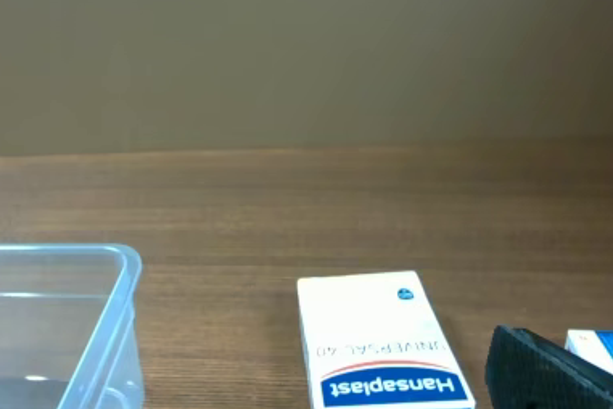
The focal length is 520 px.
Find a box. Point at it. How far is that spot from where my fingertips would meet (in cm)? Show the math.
Where the fingertips would meet: at (249, 349), depth ≈ 9.5 cm
Box: at (382, 369), depth ≈ 27.9 cm
Forward = object depth − fingertip depth = 27.9 − 9.5 = 18.4 cm
Right of the fingertips ≈ 7.1 cm
Down from the fingertips ≈ 7.9 cm
Total distance = √(forward² + right² + down²) = √(18.4² + 7.1² + 7.9²) = 21.2 cm
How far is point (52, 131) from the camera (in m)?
0.644
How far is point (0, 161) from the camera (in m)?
0.654
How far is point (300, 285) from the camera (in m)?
0.349
